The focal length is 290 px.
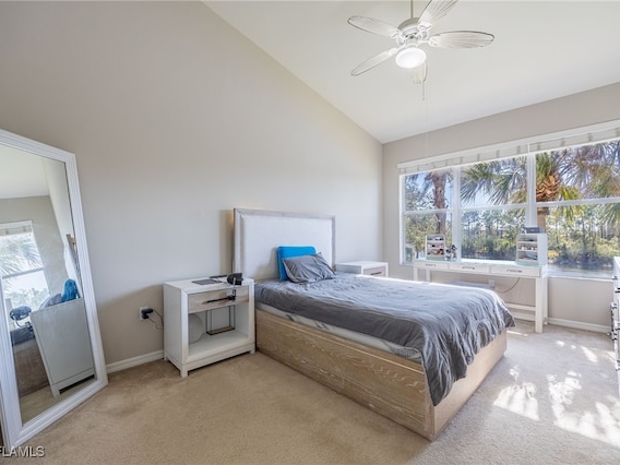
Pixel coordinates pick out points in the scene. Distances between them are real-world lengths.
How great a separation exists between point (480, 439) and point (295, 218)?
2.78m

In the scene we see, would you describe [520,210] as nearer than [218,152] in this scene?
No

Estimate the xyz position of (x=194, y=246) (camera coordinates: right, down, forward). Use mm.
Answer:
(-1159, 137, 2976)

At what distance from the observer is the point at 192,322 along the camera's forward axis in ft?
9.34

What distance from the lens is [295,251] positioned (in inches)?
139

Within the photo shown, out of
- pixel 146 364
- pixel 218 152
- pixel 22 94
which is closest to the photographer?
pixel 22 94

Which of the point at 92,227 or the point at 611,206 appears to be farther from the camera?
the point at 611,206

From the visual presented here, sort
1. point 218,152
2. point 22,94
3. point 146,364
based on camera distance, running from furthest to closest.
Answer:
point 218,152, point 146,364, point 22,94

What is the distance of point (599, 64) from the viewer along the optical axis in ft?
9.31

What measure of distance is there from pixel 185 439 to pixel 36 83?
8.75 ft

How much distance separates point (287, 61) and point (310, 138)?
95 cm

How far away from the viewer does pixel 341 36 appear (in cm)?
302

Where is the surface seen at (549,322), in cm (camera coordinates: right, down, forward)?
(299, 112, 353)

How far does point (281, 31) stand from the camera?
10.3ft

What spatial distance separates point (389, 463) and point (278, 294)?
1553 mm

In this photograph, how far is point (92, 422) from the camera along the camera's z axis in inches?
72.1

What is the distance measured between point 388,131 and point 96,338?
4.60 meters

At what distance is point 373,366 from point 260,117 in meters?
2.93

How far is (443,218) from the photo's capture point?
458cm

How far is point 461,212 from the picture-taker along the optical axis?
4.38 meters

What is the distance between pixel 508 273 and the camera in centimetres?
351

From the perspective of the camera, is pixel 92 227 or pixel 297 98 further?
pixel 297 98

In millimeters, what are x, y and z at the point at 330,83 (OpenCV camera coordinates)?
(274, -1963, 3815)
